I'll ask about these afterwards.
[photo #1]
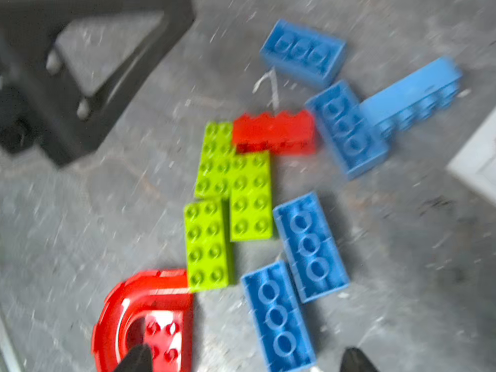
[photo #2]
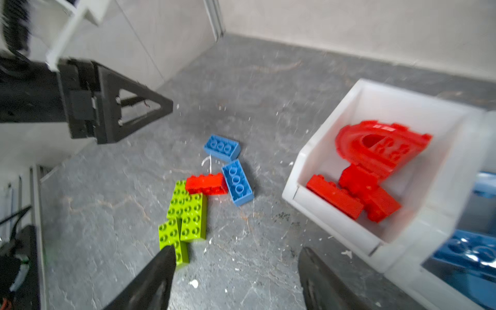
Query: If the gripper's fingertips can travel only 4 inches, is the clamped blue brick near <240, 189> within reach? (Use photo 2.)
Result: No
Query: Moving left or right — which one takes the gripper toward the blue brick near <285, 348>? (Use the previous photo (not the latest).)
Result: right
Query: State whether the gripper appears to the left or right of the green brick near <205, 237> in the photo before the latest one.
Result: right
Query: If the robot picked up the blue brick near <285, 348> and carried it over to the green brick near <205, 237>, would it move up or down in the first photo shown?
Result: up
